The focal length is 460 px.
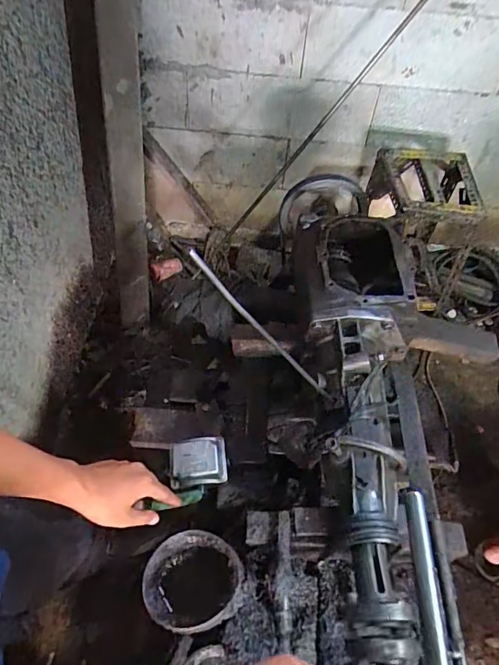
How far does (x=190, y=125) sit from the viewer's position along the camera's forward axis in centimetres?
145.4

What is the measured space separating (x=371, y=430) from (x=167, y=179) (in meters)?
1.323

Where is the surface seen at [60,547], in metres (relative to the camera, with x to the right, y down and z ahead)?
(-0.262, 0.299, 0.645)

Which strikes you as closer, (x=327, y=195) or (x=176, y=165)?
(x=327, y=195)

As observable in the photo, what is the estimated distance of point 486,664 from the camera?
3.639ft

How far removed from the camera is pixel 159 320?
1.612 metres

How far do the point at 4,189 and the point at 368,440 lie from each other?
93.0 cm

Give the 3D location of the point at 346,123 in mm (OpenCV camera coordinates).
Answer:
(277, -599, 1320)

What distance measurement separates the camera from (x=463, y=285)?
169.4cm

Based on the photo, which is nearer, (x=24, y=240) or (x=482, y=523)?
(x=24, y=240)

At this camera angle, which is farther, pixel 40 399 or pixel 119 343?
pixel 119 343

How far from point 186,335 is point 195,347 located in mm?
59

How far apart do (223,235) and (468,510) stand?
1.210 m

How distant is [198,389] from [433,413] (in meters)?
0.790

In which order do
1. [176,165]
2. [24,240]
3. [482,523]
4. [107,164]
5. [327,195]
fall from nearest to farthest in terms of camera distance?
[327,195] → [24,240] → [482,523] → [107,164] → [176,165]

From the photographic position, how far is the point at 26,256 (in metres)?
1.141

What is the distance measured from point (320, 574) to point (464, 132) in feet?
4.427

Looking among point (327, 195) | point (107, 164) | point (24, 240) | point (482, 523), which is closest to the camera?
point (327, 195)

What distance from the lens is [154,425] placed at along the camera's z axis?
48.84 inches

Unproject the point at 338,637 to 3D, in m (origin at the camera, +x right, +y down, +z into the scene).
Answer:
(0.124, 0.424, 0.644)

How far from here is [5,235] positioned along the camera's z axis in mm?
1039

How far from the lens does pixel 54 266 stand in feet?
4.253

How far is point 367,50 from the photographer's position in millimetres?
1239
